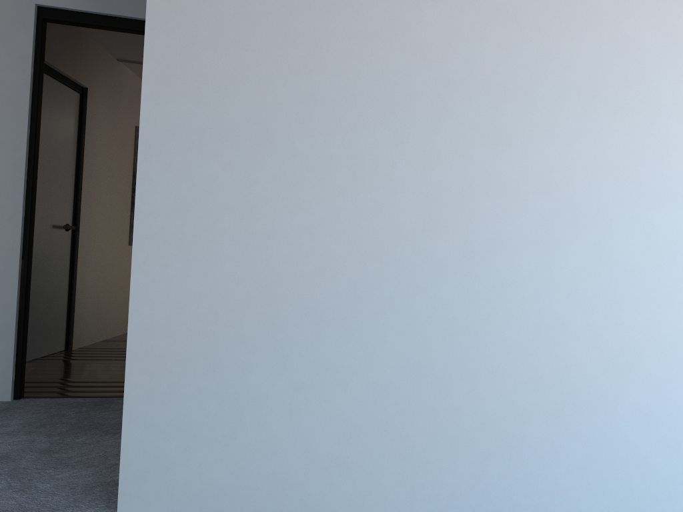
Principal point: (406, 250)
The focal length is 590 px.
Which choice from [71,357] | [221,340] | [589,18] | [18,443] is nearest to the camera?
[221,340]

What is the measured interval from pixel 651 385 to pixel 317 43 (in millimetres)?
1581

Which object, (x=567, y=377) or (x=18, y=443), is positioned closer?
(x=567, y=377)

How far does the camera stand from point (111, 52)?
5.03 m

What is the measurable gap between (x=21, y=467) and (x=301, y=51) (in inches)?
71.8

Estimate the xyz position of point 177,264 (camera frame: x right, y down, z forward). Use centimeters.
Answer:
(-72, 4, 184)

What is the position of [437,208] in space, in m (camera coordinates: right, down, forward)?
(0.10, -0.14, 1.92)

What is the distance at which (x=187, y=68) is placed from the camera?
1.86m

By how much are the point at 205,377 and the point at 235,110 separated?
2.79ft

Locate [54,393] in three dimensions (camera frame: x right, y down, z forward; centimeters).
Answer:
(-196, 80, 327)

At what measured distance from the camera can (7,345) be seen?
3.05 m

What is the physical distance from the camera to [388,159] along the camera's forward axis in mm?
1909

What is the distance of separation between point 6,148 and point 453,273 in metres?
2.59

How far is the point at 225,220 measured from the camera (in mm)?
1859

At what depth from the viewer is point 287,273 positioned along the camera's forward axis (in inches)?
73.8

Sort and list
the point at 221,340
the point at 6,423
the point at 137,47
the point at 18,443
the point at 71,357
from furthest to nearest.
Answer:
1. the point at 137,47
2. the point at 71,357
3. the point at 6,423
4. the point at 18,443
5. the point at 221,340

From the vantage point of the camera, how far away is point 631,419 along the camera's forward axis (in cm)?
197

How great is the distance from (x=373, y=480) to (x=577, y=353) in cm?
79

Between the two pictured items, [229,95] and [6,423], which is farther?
[6,423]

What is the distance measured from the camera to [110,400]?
10.4 feet

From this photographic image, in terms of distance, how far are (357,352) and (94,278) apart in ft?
13.0

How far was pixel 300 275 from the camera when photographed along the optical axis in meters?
1.88
